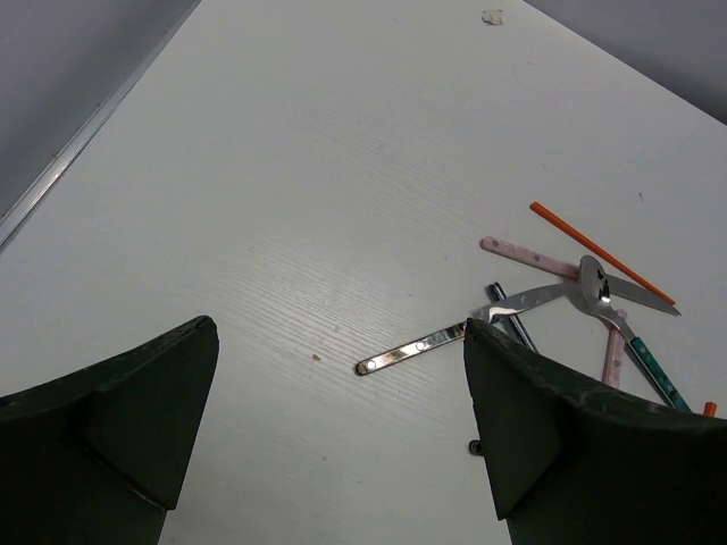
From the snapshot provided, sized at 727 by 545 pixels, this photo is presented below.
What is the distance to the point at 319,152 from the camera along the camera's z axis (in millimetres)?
419

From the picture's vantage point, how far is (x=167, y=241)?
14.45 inches

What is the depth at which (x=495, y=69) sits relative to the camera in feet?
1.624

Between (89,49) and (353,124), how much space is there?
0.235 metres

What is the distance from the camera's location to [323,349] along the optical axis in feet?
1.226

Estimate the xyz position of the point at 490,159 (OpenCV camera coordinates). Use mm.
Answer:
(140, -122, 462)

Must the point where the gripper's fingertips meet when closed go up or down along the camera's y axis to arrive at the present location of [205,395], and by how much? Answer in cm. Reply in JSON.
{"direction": "down", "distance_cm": 2.0}

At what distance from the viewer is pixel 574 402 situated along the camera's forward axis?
0.077m

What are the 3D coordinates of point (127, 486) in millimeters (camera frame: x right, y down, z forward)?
(-47, 44, 92)

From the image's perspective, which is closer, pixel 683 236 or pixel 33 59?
pixel 33 59

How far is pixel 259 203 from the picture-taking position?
39.3cm

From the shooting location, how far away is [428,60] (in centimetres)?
47.6

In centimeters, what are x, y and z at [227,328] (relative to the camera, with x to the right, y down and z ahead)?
(-10.3, 4.2, 36.1)

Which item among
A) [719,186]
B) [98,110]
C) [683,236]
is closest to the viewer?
[98,110]

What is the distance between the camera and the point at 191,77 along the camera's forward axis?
1.342 feet

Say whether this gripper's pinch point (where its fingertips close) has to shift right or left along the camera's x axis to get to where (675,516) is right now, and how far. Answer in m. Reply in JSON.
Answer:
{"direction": "right", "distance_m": 0.045}

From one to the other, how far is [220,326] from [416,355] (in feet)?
0.548

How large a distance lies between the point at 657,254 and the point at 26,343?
1.960 ft

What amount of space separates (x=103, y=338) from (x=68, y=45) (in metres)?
0.235

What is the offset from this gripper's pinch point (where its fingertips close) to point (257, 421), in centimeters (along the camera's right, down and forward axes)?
(-7.1, 9.7, 19.9)

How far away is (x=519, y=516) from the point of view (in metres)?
0.099

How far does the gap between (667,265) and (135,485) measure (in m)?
0.550

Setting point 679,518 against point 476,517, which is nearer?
point 679,518

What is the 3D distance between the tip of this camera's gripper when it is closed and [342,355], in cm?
23.2

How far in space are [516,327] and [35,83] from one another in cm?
44.9

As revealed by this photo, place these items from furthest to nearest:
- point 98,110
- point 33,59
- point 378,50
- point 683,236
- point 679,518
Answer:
1. point 683,236
2. point 378,50
3. point 98,110
4. point 33,59
5. point 679,518

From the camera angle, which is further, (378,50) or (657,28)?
(657,28)
